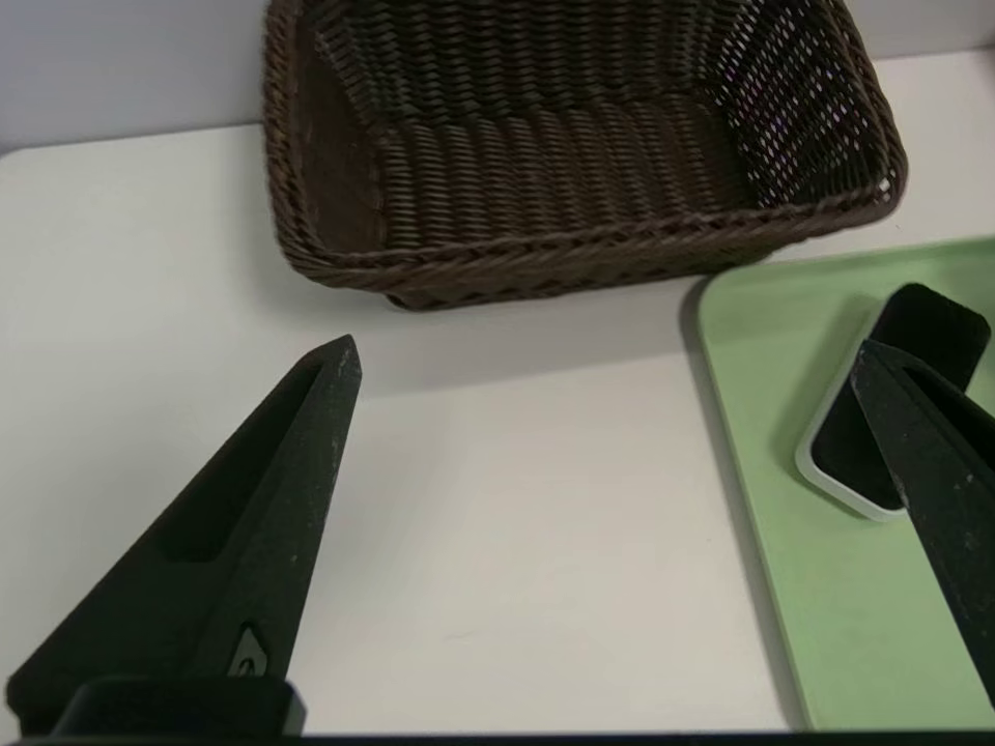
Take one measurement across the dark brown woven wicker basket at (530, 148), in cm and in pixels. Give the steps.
True span ≈ 29.9 cm
Edge pixels: (267, 154), (903, 154)
Span in the image = 903 − 267 = 636 px
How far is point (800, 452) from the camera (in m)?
0.345
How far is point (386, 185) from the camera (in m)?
0.410
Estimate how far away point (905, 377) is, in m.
0.108
